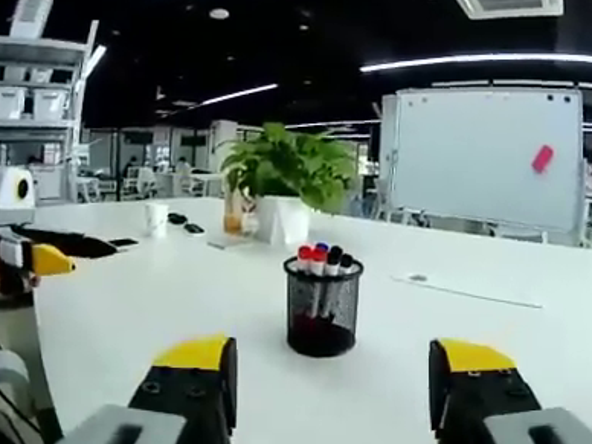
Judging from the image, how far is the spot at pixel [493, 197] from the spot at pixel [485, 98] (cm)? Round it. Answer in a sentence.
I'd say 44 centimetres.
How far does the camera sit from the spot at pixel [318, 232] (cm)? Round it. Answer in a sentence.
The camera is 107 centimetres from the spot at pixel [318, 232].
How much distance separates the camera from the spot at pixel [362, 202] (cm)? Round it. Answer in a sentence.
The spot at pixel [362, 202] sits about 463 centimetres away.
Estimate depth: the spot at pixel [308, 92]. Give it in cm. Round it. Answer in a sentence.
It's 520 centimetres away.
How far would I have to move to get from the spot at pixel [92, 214] to the spot at pixel [318, 232] in a straight line (cm)? Round it. Tell me briefly.
Straight line: 100 centimetres.
What's the front-to-back distance from the spot at pixel [298, 295] to the spot at pixel [493, 197], relative to the camera (cm)? Round it. Answer in a sentence.
The spot at pixel [493, 197] sits 84 centimetres further back.
Report the depth value at the spot at pixel [485, 98]. Give it in cm. Round it. Tell me briefly.
115 centimetres, roughly.
